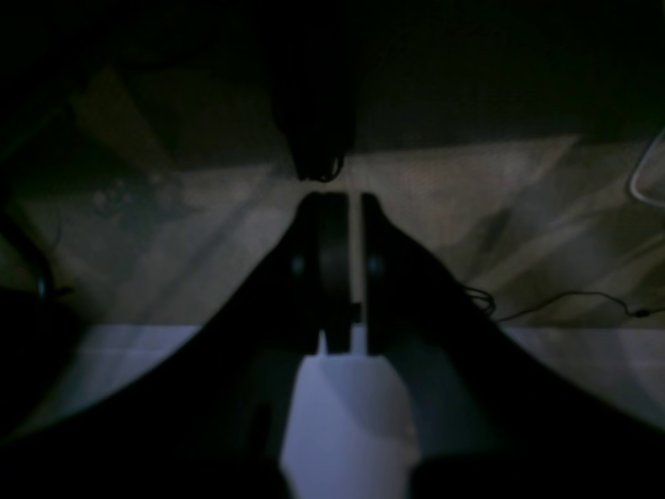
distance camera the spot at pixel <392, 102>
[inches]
About 24.1 inches.
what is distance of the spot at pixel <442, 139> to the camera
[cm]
About 65.4 centimeters.
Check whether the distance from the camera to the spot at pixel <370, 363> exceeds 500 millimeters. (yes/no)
Yes.
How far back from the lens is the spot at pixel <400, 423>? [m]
About 0.985 meters.
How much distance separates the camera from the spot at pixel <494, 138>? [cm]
About 64.0 centimeters.
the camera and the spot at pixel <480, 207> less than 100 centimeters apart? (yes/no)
Yes.
